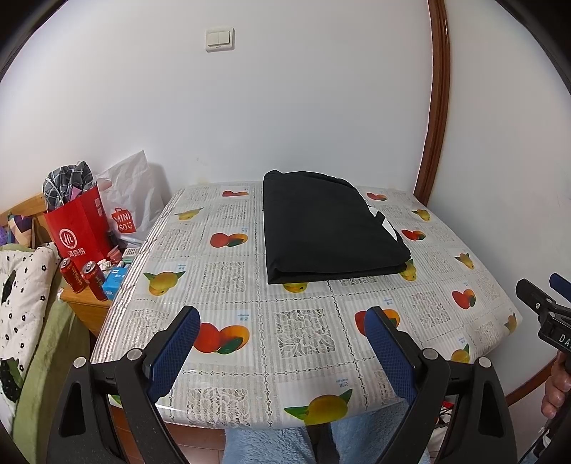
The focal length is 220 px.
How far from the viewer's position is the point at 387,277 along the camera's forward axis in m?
0.388

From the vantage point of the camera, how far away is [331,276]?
388 millimetres

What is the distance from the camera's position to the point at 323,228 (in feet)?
1.392

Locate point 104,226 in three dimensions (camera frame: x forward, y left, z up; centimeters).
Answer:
(58.2, 62.2, 6.7)

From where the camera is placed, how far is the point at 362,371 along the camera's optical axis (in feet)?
0.788

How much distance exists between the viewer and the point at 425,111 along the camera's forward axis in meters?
0.564

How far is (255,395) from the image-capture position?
0.706ft

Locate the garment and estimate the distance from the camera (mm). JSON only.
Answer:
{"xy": [328, 232], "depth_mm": 415}

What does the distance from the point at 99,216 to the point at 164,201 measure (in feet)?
0.855

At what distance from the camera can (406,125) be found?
0.611 m

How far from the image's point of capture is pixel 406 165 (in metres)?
0.716

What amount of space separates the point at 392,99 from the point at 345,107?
0.591 ft

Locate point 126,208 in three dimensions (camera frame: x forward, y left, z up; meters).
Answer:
(0.578, 0.509, 0.121)

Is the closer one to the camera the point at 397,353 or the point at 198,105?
the point at 397,353

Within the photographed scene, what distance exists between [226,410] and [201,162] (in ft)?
2.295

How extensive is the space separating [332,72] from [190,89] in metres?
0.445

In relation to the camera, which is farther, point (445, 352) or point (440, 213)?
point (440, 213)

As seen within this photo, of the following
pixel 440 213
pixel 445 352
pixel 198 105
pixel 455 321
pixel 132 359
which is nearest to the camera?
pixel 132 359
